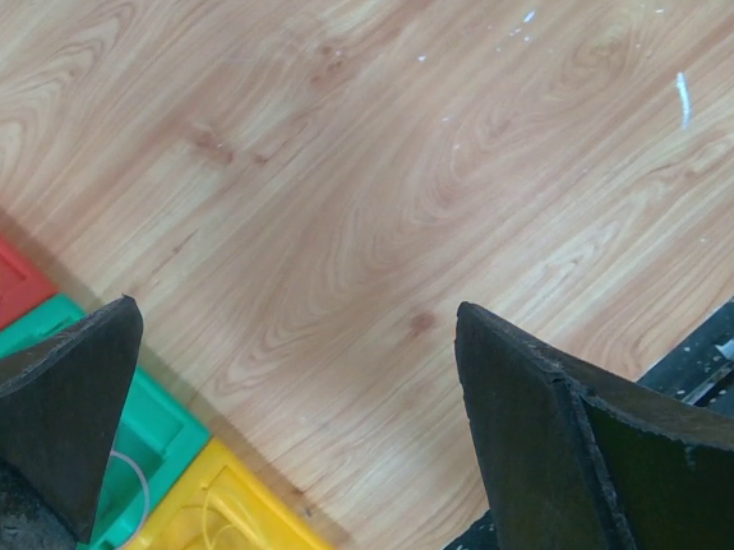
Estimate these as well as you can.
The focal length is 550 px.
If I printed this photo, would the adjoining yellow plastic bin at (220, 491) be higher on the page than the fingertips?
No.
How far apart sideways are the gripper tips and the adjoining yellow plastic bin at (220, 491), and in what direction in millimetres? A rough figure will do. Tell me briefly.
About 43mm left, I think.
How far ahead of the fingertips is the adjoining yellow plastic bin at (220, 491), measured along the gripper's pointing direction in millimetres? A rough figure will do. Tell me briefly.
Roughly 6mm ahead of the tips.
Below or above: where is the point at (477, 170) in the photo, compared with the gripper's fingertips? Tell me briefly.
In the photo, the point at (477, 170) is above the gripper's fingertips.
